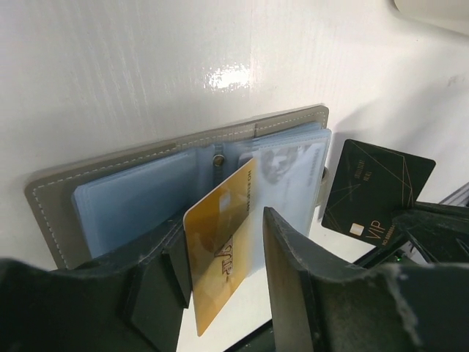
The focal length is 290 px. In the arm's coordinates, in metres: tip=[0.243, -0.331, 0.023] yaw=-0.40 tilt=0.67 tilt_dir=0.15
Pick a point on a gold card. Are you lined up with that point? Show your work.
Gold card: pixel (217, 223)
Where the gripper would land if it went straight down: (228, 210)
Gap right in the picture ≈ -0.013 m
Gap up in the picture ≈ 0.005 m (as if seen from straight overhead; perspective puts the point's pixel below the landing spot)
Picture right, in the arm's axes = (cos(yaw), sin(yaw)) = (cos(-0.40), sin(-0.40)) = (0.921, -0.389)
Picture up, in the arm's axes = (-sin(yaw), cos(yaw)) = (0.389, 0.921)
Move = gap right × picture right + gap up × picture up = -0.013 × (0.921, -0.389) + 0.005 × (0.389, 0.921) = (-0.010, 0.010) m
New position = tip + move = (0.243, -0.331) + (-0.010, 0.010) = (0.233, -0.321) m
Length of the move = √((-0.010)² + 0.010²) = 0.014 m
Lined up (within 0.02 m)? 0.014 < 0.02, so yes
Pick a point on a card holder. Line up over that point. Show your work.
Card holder: pixel (49, 192)
Where the gripper would land if it went straight down: (228, 210)
Gap right in the picture ≈ -0.072 m
Gap up in the picture ≈ 0.032 m
Picture right, in the arm's axes = (cos(yaw), sin(yaw)) = (cos(-0.40), sin(-0.40)) = (0.921, -0.389)
Picture up, in the arm's axes = (-sin(yaw), cos(yaw)) = (0.389, 0.921)
Move = gap right × picture right + gap up × picture up = -0.072 × (0.921, -0.389) + 0.032 × (0.389, 0.921) = (-0.054, 0.057) m
New position = tip + move = (0.243, -0.331) + (-0.054, 0.057) = (0.189, -0.274) m
Length of the move = √((-0.054)² + 0.057²) = 0.079 m
Lined up to begin with (within 0.02 m)? 0.079 ≥ 0.02, so no
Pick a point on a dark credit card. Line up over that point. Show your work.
Dark credit card: pixel (378, 181)
Where the gripper would land if it went straight down: (228, 210)
Gap right in the picture ≈ 0.106 m
Gap up in the picture ≈ -0.009 m (as if seen from straight overhead; perspective puts the point's pixel above the landing spot)
Picture right, in the arm's axes = (cos(yaw), sin(yaw)) = (cos(-0.40), sin(-0.40)) = (0.921, -0.389)
Picture up, in the arm's axes = (-sin(yaw), cos(yaw)) = (0.389, 0.921)
Move = gap right × picture right + gap up × picture up = 0.106 × (0.921, -0.389) + (-0.009) × (0.389, 0.921) = (0.094, -0.050) m
New position = tip + move = (0.243, -0.331) + (0.094, -0.050) = (0.337, -0.381) m
Length of the move = √(0.094² + (-0.050)²) = 0.106 m
Lined up to begin with (within 0.02 m)? 0.106 ≥ 0.02, so no
